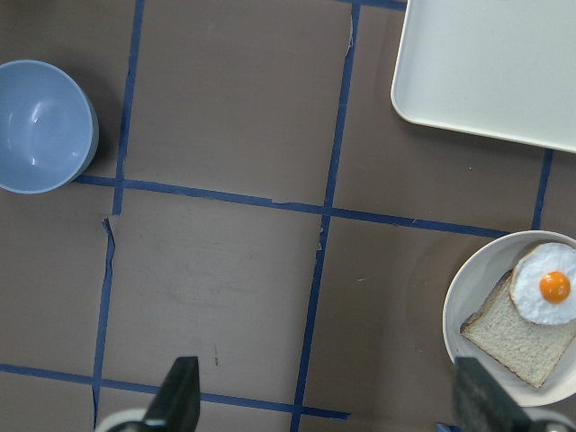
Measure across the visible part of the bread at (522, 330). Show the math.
Real size ≈ 10.7 cm
Opposite edges: (484, 300), (559, 359)
Size in the image = sqrt((559 - 484)^2 + (359 - 300)^2) = 95 px
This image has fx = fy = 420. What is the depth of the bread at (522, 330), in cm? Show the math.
Distance = focal length * real size / size in the image = 420 * 10.7 / 95 = 47.3 cm
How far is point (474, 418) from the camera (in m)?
0.128
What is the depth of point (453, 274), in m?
0.486
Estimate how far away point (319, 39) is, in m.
0.468
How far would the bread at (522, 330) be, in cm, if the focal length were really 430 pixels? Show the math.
Distance = focal length * real size / size in the image = 430 * 10.7 / 95 = 48.4 cm
